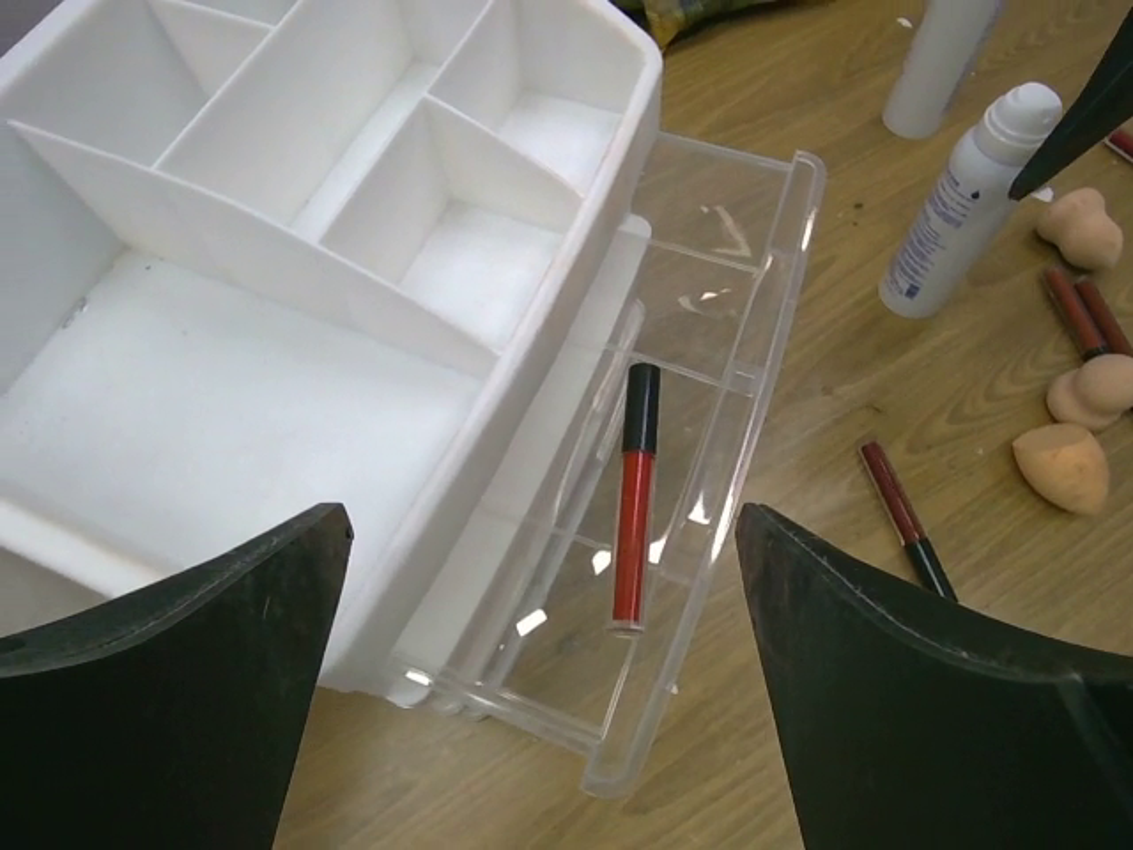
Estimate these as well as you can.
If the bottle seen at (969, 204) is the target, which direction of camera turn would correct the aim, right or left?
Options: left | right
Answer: right
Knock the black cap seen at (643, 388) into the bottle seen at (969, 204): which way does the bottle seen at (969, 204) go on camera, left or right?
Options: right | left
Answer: right
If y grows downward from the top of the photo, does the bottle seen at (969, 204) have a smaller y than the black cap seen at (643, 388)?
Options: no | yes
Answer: yes
